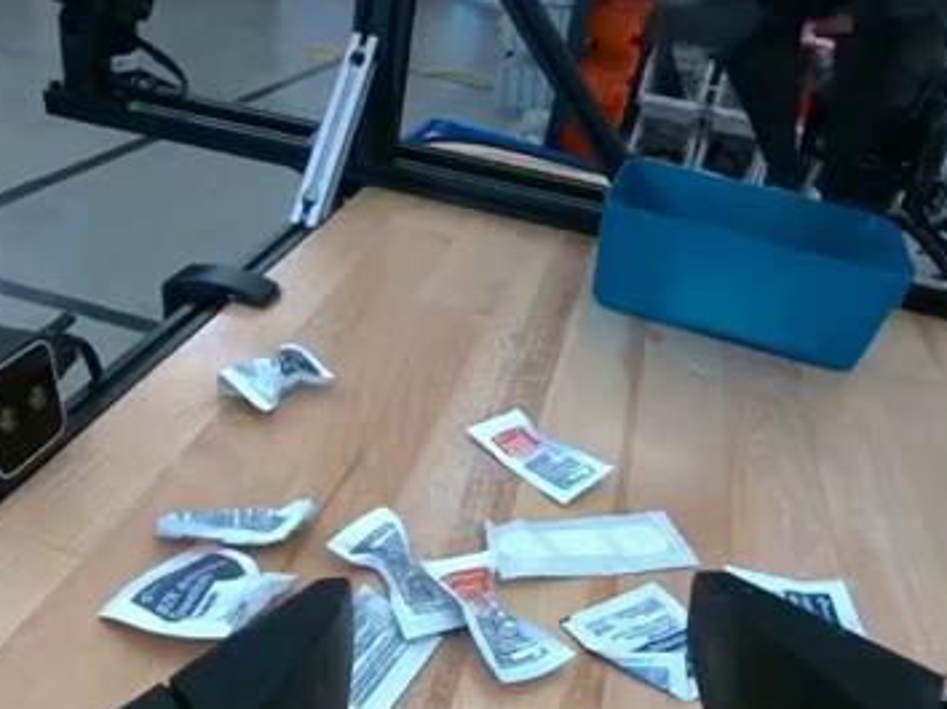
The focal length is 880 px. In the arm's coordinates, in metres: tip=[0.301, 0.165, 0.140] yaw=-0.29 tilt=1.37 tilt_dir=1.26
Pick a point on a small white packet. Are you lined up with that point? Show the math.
Small white packet: at (557, 469)
Where the gripper would land if it went straight down: below the image
Gap right in the image ≈ 0.057 m
Gap up in the image ≈ 0.248 m
Image right, in the arm's axes = (cos(yaw), sin(yaw)) = (cos(-0.29), sin(-0.29)) = (0.958, -0.286)
Image up, in the arm's axes = (-sin(yaw), cos(yaw)) = (0.286, 0.958)
Move = gap right * image right + gap up * image up = 0.057 * (0.958, -0.286) + 0.248 * (0.286, 0.958) = (0.126, 0.221) m
Target = tip + move = (0.301, 0.165) + (0.126, 0.221) = (0.427, 0.386) m
Distance to move = sqrt(0.126^2 + 0.221^2) = 0.254 m
Lined up (within 0.02 m)? 0.254 >= 0.02, so no
